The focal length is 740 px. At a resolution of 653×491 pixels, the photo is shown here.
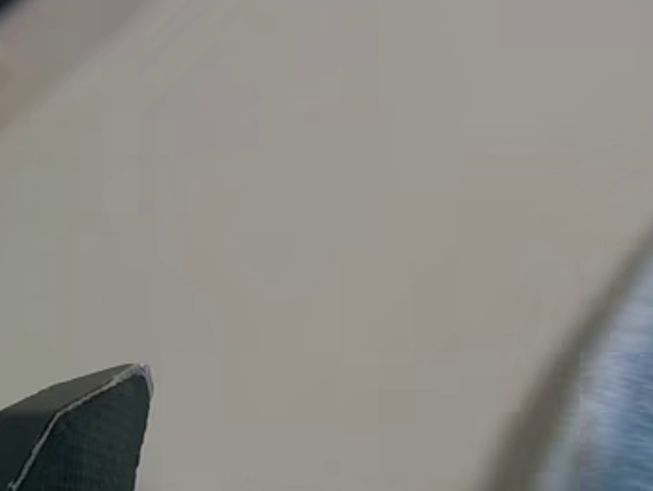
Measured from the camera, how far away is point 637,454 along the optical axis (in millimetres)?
123

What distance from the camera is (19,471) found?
0.214 feet

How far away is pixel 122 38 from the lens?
375mm

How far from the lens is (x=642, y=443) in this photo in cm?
12.4

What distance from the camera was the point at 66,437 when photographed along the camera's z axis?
0.07 meters

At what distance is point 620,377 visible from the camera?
13.5cm

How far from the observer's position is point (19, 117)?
13.85 inches
